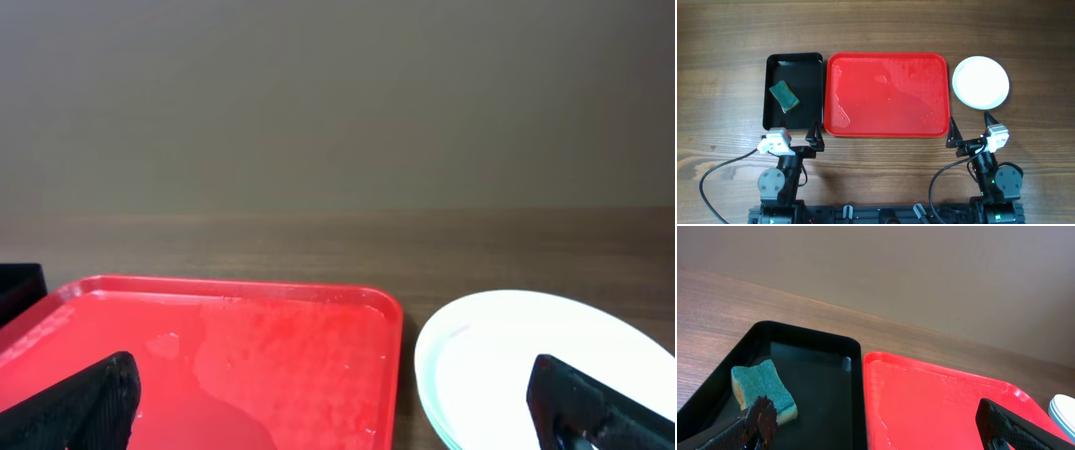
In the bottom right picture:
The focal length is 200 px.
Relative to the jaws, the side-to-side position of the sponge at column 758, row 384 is 14.9 cm left.
